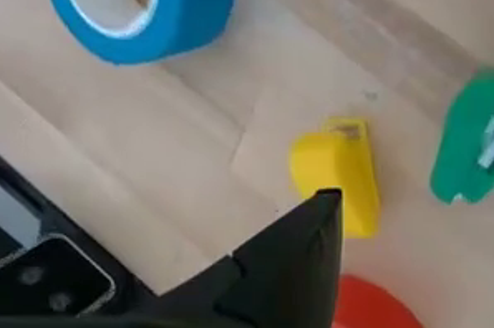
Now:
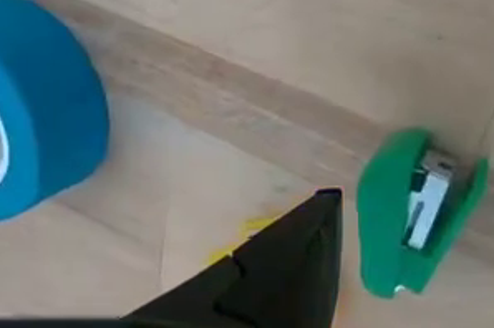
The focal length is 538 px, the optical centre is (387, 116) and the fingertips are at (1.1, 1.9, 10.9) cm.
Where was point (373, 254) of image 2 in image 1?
[446, 164]
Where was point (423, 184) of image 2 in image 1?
out of view
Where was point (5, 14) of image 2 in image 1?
out of view
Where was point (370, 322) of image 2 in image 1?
[423, 221]
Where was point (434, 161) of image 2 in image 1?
out of view
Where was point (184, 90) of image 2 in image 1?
out of view
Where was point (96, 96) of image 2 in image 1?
out of view
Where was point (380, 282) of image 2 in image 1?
[444, 188]
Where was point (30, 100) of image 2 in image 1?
out of view
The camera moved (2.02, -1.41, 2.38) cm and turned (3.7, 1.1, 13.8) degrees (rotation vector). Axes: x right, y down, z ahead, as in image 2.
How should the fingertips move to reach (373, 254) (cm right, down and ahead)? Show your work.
Same point in image 1: (446, 164)
Lens distortion: small
Without the rotation = (446, 164) rotated by (-3.7, -1.1, -13.8) degrees = (450, 184)
Disparity in x = 450 - 373 = 77 px
Pixels from centre = 450 - 387 = 63 px
Depth = (focal length * move right - pixels from centre * move ahead) / disparity = (538 * 2.02 - 63 * 2.38) / 77 = (1086.76 - 149.94) / 77 = 936.82 / 77 = 12.2 cm
Right of the camera = (x - centre x) * depth / focal length = (373 - 387) * 12.2 / 538 = -0.3 cm
Down from the camera = (y - centre y) * depth / focal length = (254 - 116) * 12.2 / 538 = 3.1 cm
Offset = (right, down, depth) - fingertips = (-0.3, 3.1, 12.2) - (1.1, 1.9, 10.9) = (-1.4, 1.2, 1.3) cm
Would the fingertips close on that exact spot? maybe
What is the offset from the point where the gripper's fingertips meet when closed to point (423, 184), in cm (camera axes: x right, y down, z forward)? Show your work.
Same point in image 1: out of view, so can't triangulate
Depth by eye: about 11.8 cm
Right of the camera = (x - centre x) * depth / focal length = (423 - 387) * 11.8 / 538 = 0.8 cm
Down from the camera = (y - centre y) * depth / focal length = (184 - 116) * 11.8 / 538 = 1.5 cm
Offset = (right, down, depth) - fingertips = (0.8, 1.5, 11.8) - (1.1, 1.9, 10.9) = (-0.3, -0.4, 0.9) cm
Would the fingertips close on that exact spot? maybe
